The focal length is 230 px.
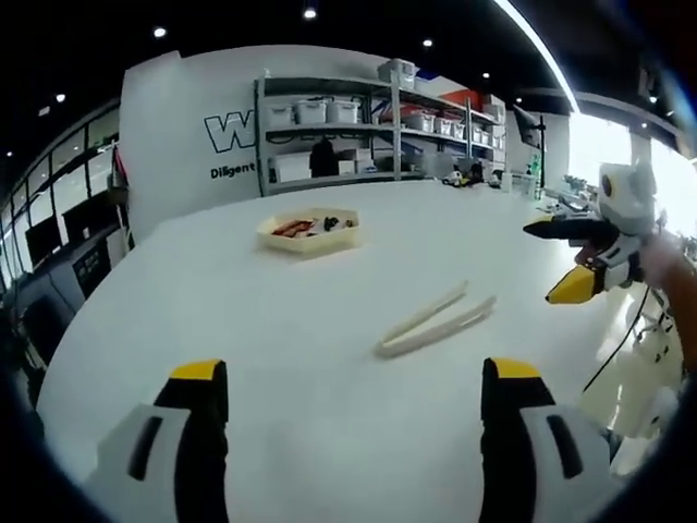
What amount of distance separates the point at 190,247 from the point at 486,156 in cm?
454.6

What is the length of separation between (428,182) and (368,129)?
1338mm

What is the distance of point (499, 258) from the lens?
1.119ft

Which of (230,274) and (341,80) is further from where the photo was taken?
(341,80)

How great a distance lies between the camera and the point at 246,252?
402mm

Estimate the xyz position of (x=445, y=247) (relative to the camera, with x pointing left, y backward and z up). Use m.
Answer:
(-0.164, -0.386, 0.026)

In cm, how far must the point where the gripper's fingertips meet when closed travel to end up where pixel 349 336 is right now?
8.7

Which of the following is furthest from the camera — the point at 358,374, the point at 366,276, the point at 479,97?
the point at 479,97

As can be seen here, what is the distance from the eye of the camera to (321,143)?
2.273 metres

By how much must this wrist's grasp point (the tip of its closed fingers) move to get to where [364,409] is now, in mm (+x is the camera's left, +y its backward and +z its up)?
(-10, -15, -53)

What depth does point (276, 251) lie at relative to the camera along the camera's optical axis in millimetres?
396

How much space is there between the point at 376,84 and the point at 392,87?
0.191m

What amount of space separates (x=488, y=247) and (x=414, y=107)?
3.265 meters

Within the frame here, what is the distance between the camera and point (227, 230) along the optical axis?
54.1 cm

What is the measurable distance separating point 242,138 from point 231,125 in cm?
21.2

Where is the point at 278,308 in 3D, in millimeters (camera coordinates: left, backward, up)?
(86, -249, -53)

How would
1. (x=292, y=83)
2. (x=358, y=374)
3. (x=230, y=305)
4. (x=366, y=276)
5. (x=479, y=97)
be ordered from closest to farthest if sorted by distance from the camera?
(x=358, y=374)
(x=230, y=305)
(x=366, y=276)
(x=292, y=83)
(x=479, y=97)

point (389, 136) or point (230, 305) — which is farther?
point (389, 136)

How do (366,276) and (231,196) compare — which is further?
(231,196)

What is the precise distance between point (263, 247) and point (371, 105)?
2.986m

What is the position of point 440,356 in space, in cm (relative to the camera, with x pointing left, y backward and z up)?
(-7.5, -17.8, -8.2)

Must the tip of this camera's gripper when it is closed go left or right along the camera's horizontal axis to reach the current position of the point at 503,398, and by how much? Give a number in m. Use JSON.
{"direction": "right", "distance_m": 0.055}

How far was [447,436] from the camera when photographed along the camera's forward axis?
0.364ft

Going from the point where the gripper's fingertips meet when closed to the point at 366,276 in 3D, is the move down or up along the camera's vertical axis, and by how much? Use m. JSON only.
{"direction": "up", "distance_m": 0.032}

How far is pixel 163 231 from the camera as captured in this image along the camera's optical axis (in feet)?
2.054

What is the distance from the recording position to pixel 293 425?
0.412 feet

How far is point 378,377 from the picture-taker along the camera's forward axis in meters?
0.164
